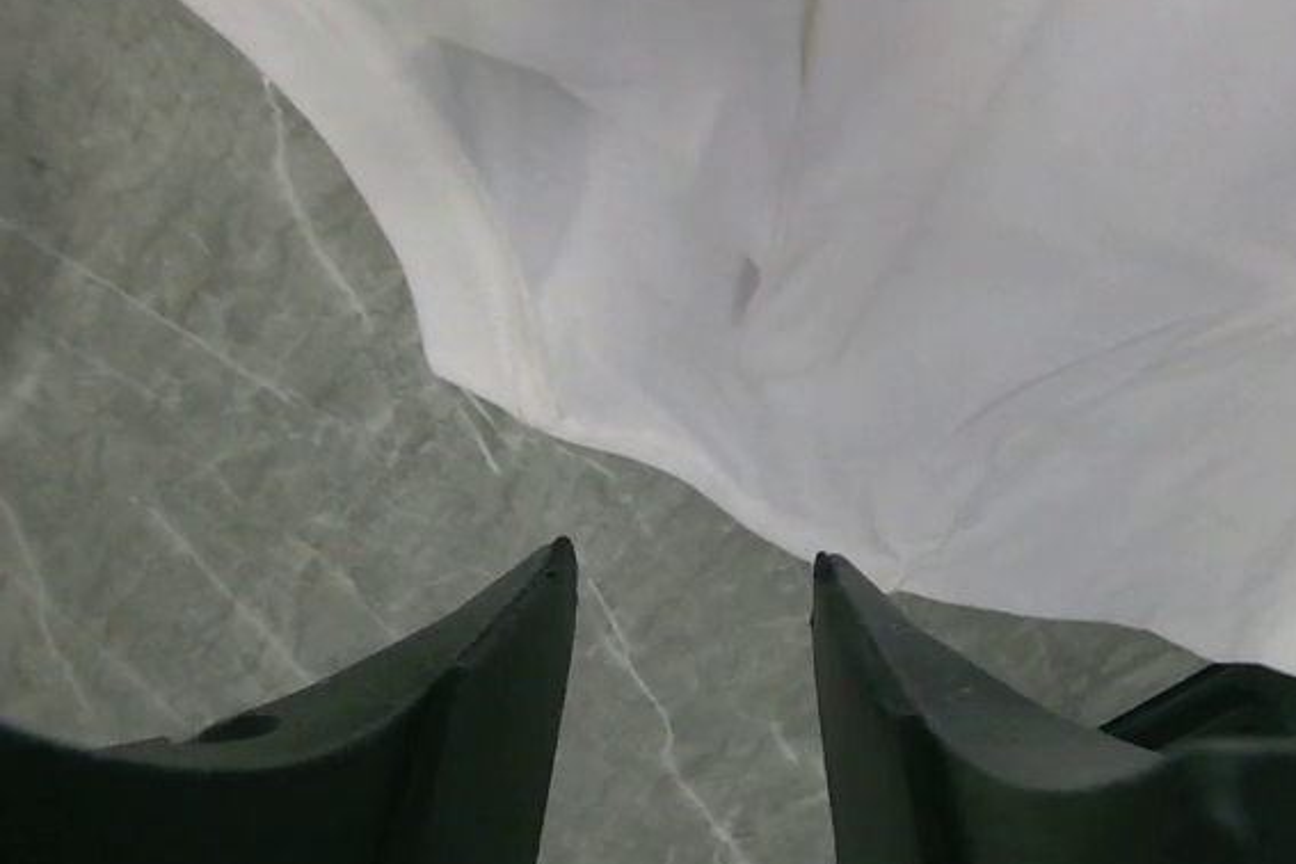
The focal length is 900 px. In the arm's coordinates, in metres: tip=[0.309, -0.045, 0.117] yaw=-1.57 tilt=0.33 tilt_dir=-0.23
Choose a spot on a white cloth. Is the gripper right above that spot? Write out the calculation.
White cloth: at (1009, 248)
Going straight down, the gripper lands at: (680, 315)
Gap right in the image ≈ 0.088 m
Gap up in the image ≈ 0.017 m
Image right, in the arm's axes = (cos(yaw), sin(yaw)) = (cos(-1.57), sin(-1.57)) = (0.001, -1.000)
Image up, in the arm's axes = (-sin(yaw), cos(yaw)) = (1.000, 0.001)
Move = gap right × image right + gap up × image up = 0.088 × (0.001, -1.000) + 0.017 × (1.000, 0.001) = (0.017, -0.088) m
New position = tip + move = (0.309, -0.045) + (0.017, -0.088) = (0.326, -0.133) m
Distance to move = √(0.017² + (-0.088)²) = 0.090 m
Lined up (within 0.02 m)? 0.090 ≥ 0.02, so no
